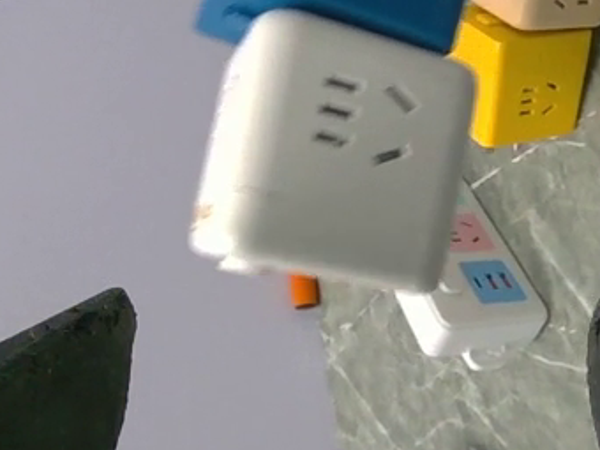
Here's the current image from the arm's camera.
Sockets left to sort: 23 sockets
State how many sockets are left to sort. 23 sockets
In this image, which is closer: the white plug located at x=337, y=149 or point x=115, y=239? white plug located at x=337, y=149
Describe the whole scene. A white cube-shaped socket adapter is close to the camera, with a blue object partly visible behind it. Yellow and beige socket cubes and a white power strip with pink and blue panels sit on a green-grey marbled surface, beside a plain pale grey-purple area with a small orange object near its edge. Dark gripper fingers show at the left and right edges.
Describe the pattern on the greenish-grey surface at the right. Pale, marble-like veins
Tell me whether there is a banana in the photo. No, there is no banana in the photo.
depth check: point x=387, y=272 vs point x=62, y=55, which is farther point x=62, y=55
camera to point x=75, y=285 distance pls
[cm] 75.1
